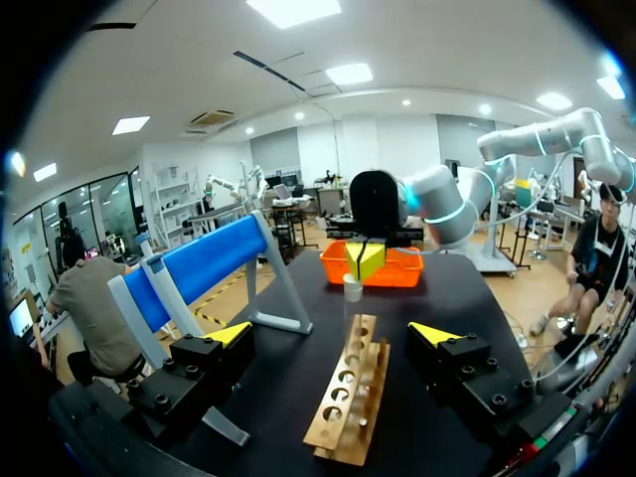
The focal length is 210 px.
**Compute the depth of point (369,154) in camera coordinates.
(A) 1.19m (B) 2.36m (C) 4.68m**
C

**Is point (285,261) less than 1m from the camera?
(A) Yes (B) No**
B

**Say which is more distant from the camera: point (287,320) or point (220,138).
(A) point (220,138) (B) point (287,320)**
A

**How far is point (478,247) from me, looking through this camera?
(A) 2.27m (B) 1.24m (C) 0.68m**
A

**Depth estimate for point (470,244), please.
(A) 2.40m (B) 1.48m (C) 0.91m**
A

